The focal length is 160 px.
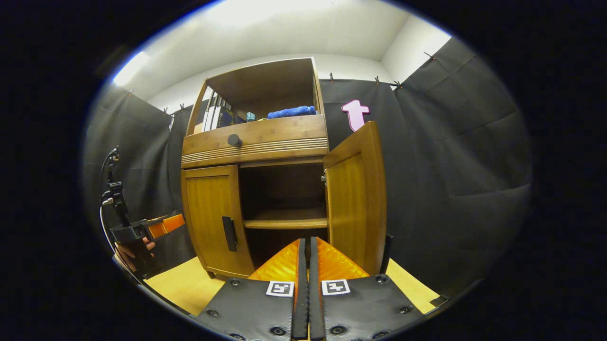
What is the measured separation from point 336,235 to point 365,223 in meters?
0.20

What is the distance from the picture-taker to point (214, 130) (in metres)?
0.47

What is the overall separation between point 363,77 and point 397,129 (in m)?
0.61

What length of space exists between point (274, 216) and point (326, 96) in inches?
36.51

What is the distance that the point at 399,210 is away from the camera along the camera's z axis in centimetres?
84.3

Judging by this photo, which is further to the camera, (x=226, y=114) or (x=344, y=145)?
(x=226, y=114)

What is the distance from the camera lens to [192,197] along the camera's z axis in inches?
17.51

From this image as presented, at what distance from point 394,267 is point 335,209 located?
562mm

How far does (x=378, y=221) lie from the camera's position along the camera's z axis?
0.516ft

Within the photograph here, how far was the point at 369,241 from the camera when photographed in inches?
6.92

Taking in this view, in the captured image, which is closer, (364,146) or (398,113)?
(364,146)

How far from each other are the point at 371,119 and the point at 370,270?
3.334ft

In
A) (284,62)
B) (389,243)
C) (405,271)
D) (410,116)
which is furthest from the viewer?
(410,116)

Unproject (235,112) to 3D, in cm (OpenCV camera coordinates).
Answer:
(-47.0, -48.0, 88.1)

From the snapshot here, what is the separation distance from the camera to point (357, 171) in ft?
0.72

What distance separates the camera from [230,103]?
856 mm

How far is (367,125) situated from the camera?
0.564 ft

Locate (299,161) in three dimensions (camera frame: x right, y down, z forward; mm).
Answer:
(-13, -43, 453)

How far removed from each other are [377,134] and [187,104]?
5.449 ft

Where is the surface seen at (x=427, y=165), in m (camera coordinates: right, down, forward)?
(0.826, -0.070, 0.768)

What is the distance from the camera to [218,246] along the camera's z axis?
43.7 cm

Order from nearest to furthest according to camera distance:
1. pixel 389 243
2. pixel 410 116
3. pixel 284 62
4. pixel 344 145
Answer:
pixel 389 243
pixel 344 145
pixel 284 62
pixel 410 116

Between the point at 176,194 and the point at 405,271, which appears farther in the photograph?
the point at 176,194
